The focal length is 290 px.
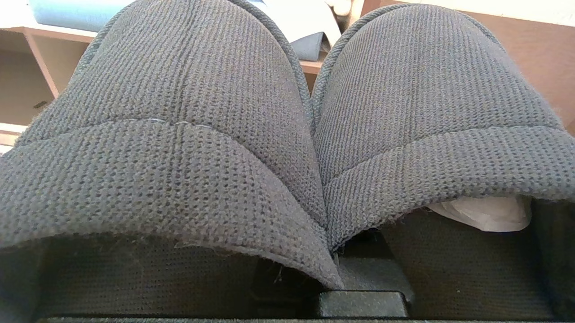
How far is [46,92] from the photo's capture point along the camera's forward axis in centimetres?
105.1

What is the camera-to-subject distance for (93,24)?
705mm

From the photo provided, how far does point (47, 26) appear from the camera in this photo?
71.6cm
